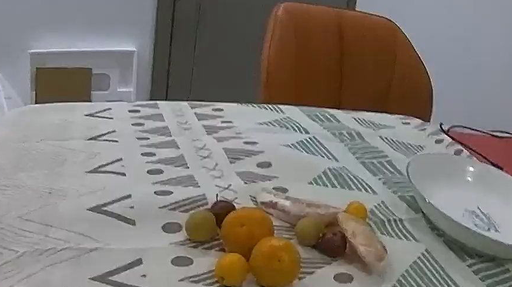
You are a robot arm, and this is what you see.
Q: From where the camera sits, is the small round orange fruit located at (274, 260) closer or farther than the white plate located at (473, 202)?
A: Closer.
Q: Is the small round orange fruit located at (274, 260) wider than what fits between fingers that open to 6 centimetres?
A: Nope.
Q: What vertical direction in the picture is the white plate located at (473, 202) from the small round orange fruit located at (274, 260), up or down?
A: Up.
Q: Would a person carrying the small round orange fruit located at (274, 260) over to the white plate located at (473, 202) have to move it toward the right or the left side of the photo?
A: Right.
